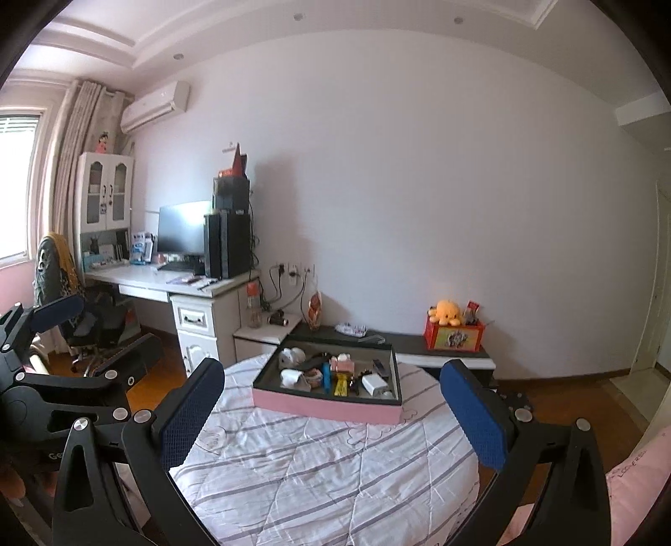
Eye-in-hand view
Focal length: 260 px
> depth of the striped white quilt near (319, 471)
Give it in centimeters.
31 cm.
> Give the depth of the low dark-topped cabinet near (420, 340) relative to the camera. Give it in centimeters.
147 cm.
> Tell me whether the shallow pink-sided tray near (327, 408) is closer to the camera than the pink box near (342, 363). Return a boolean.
True
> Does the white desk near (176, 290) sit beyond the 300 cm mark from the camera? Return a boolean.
False
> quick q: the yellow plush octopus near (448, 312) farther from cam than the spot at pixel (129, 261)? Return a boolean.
False
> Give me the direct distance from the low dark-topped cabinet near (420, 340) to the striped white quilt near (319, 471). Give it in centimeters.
128 cm.
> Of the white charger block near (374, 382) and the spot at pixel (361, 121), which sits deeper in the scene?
The spot at pixel (361, 121).
